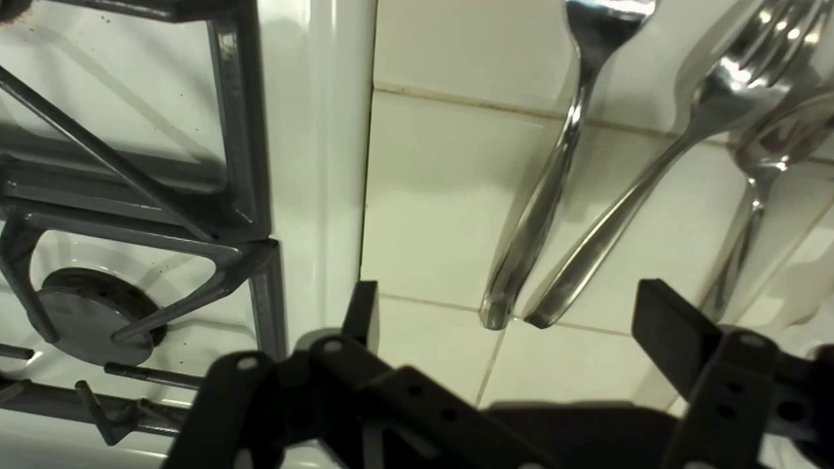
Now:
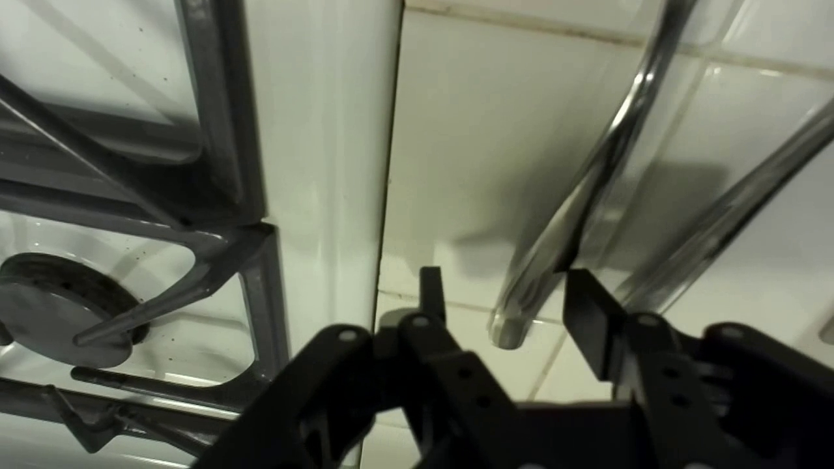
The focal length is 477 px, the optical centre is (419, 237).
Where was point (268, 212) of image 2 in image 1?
[273, 230]
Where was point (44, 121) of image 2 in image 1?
[118, 165]
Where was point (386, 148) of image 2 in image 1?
[363, 182]
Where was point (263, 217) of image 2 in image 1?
[270, 234]
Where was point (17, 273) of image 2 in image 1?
[60, 284]
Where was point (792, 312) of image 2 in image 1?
hidden
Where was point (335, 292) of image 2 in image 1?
[325, 294]
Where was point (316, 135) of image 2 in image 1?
[312, 173]
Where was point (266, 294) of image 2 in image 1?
[270, 296]
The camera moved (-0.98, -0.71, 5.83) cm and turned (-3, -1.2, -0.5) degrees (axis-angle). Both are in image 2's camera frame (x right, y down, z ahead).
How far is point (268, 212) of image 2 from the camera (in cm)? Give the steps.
Same point in image 1: (273, 230)
Lens distortion: small
With the camera's turn undone = (273, 230) rotated by (3, 1.2, 0.5) degrees = (284, 204)
Shift in x = 284 - 268 = 16 px
Pixels from centre = 284 - 419 = -135 px
Depth = (focal length * move right - pixels from centre * move ahead) / shift = (477 * (-0.98) - (-135) * 5.83) / 16 = (-467.46 - (-787.05)) / 16 = 319.59 / 16 = 20.0 cm
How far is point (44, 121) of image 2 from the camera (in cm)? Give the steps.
Same point in image 1: (118, 165)
Lens distortion: small
With the camera's turn undone = (118, 165) rotated by (3, 1.2, 0.5) degrees = (130, 138)
Shift in x = 130 - 44 = 86 px
Pixels from centre = 130 - 419 = -289 px
Depth = (focal length * move right - pixels from centre * move ahead) / shift = (477 * (-0.98) - (-289) * 5.83) / 86 = (-467.46 - (-1684.87)) / 86 = 1217.41 / 86 = 14.2 cm
